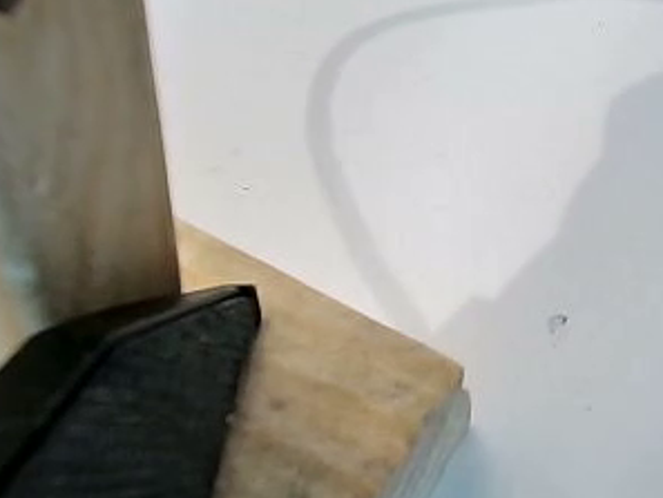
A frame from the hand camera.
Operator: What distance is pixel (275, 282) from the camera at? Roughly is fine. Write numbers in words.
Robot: four inches
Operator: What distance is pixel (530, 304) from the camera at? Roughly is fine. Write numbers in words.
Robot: five inches
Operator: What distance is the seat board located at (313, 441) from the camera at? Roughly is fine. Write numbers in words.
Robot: four inches
